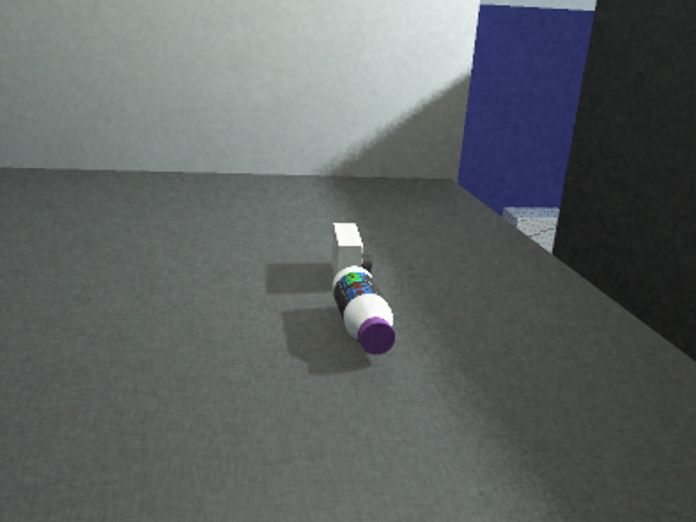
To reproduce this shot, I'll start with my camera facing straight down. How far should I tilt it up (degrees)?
71
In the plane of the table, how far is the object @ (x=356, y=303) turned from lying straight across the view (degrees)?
81
